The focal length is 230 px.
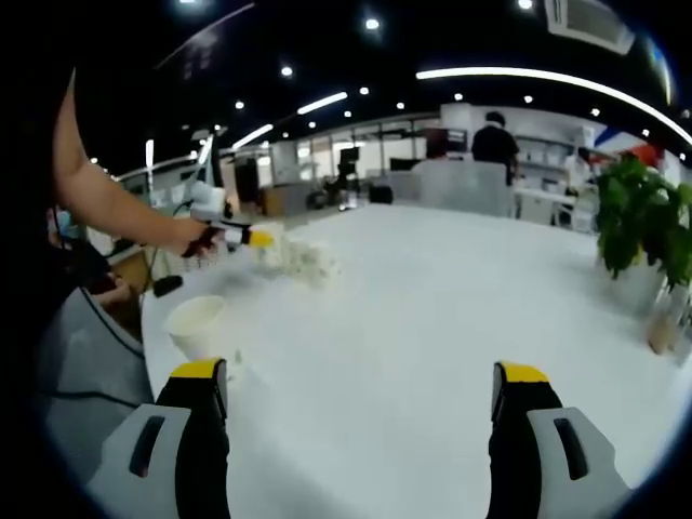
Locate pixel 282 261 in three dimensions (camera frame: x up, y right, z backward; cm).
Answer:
(0.4, -15.4, -45.7)

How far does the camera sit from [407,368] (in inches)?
9.26

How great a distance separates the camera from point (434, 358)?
0.243 meters

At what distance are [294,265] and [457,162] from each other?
971 millimetres

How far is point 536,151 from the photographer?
3136 millimetres

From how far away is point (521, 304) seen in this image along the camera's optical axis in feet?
1.016

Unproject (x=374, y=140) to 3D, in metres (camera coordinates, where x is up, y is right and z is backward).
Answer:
(3.135, 0.438, -5.239)

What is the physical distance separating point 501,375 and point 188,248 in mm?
511

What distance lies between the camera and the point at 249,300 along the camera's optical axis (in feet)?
1.306

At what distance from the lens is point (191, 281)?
1.615ft

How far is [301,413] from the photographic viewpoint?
0.186 metres

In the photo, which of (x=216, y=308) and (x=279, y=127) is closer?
(x=216, y=308)

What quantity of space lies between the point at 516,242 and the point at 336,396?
0.662 m

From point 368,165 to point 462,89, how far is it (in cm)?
309.2

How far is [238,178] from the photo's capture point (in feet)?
16.802

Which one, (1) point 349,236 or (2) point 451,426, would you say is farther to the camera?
(1) point 349,236

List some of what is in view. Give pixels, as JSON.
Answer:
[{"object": "potted green plant", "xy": [638, 222]}, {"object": "open white cup", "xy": [198, 324]}]
